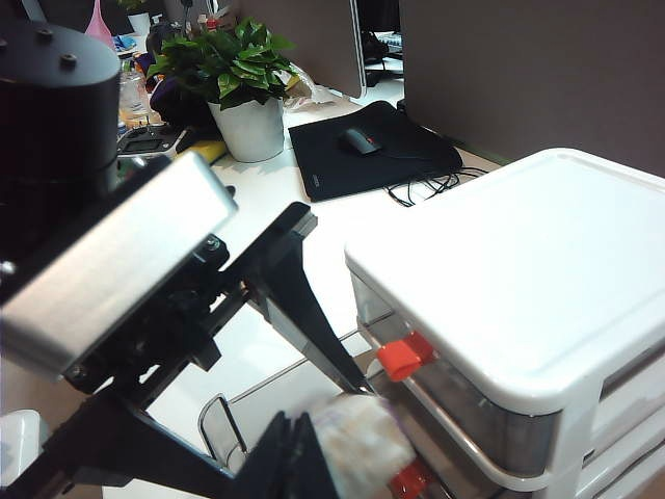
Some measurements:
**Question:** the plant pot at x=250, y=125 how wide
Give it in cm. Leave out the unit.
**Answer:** 12.5

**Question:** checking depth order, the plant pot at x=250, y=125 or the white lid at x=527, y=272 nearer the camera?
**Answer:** white lid

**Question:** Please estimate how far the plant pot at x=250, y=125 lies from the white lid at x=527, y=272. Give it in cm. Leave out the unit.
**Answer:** 81.9

